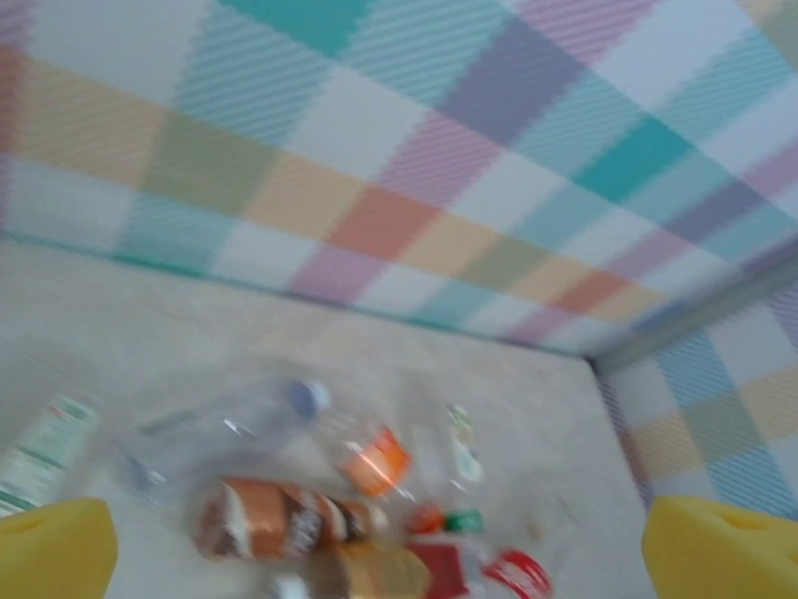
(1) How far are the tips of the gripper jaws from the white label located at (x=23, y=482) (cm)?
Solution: 30.2 cm away.
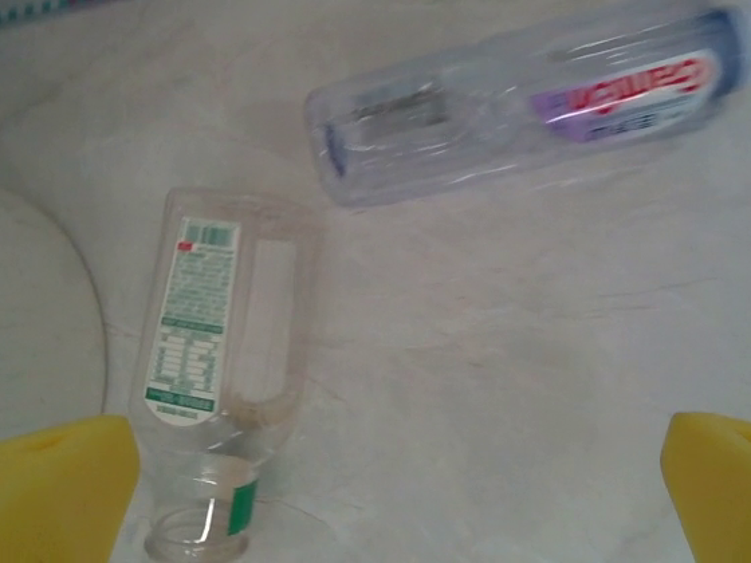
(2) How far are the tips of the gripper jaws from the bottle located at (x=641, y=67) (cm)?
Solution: 15.6 cm away.
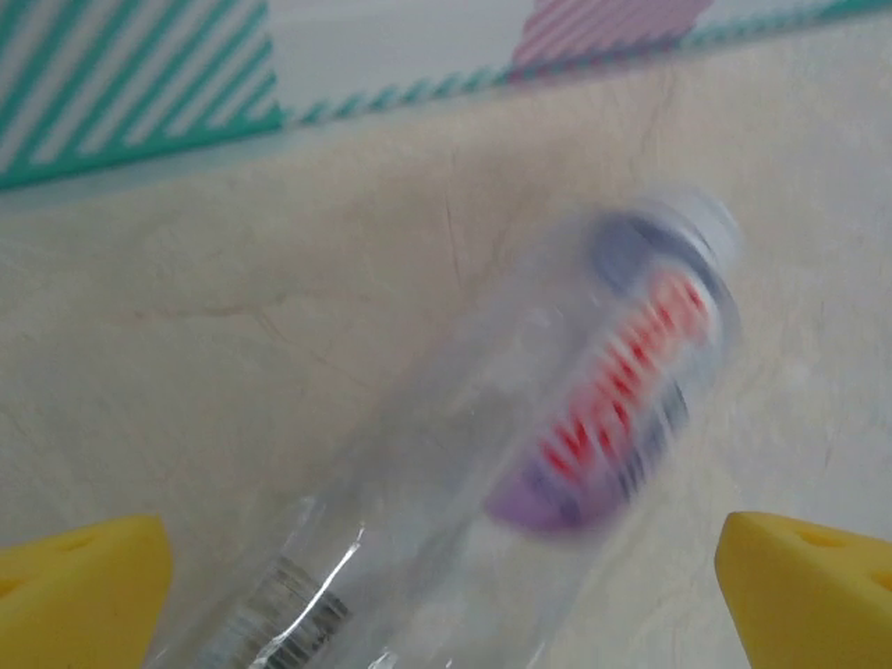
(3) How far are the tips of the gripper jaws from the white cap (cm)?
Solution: 14.9 cm away.
